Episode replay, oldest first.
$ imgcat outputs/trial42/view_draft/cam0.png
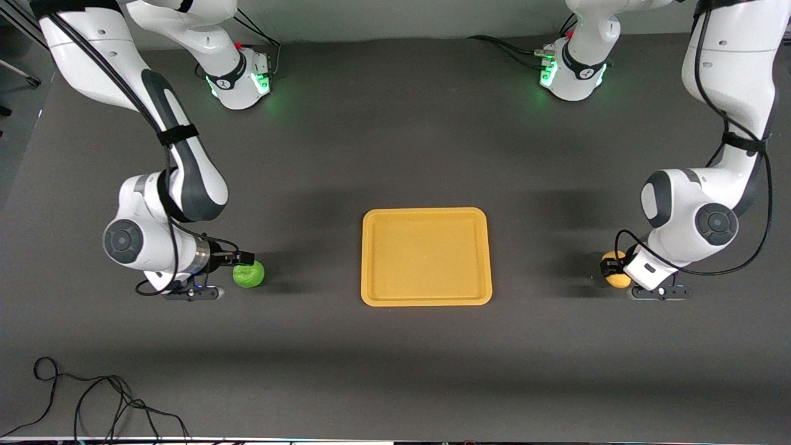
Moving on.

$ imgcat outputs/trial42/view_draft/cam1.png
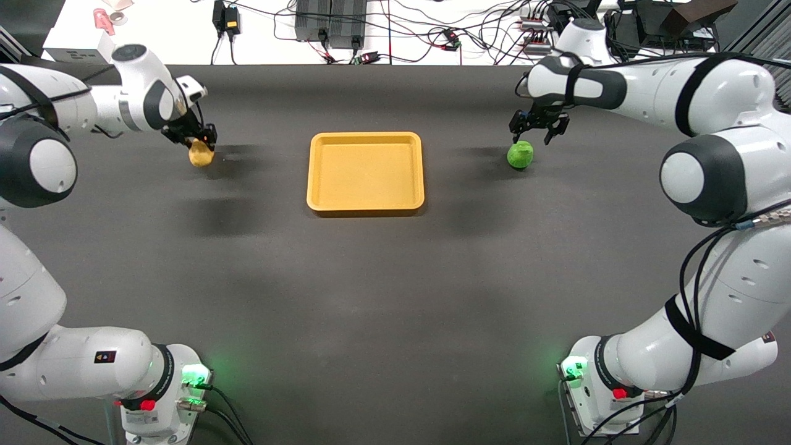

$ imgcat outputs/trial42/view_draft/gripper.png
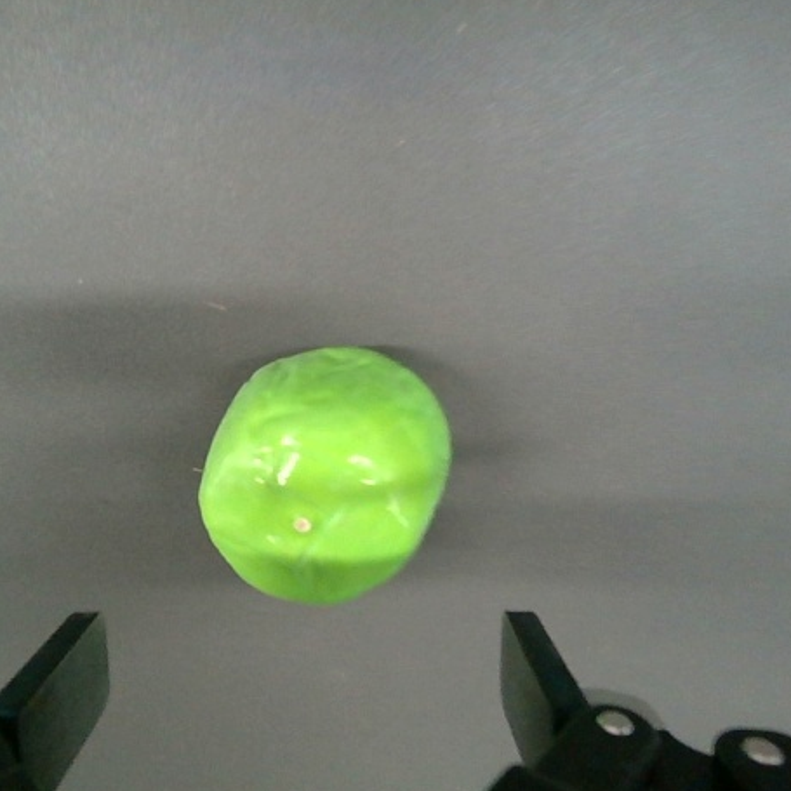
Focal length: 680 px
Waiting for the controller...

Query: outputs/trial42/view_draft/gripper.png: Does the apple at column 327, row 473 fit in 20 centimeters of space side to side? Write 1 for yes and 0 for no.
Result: 1
